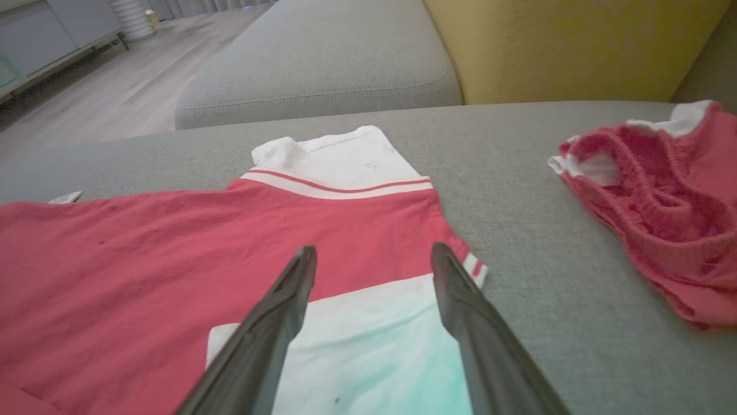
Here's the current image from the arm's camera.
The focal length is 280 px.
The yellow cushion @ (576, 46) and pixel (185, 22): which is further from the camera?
Pixel (185, 22).

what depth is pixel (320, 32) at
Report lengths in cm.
61.3 cm.

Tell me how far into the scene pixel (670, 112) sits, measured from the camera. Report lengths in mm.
310 mm.

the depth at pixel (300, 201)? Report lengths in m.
0.229 m.

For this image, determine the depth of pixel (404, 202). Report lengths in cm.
21.4 cm.

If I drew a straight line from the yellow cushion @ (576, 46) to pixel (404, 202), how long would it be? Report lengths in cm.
37.4 cm.

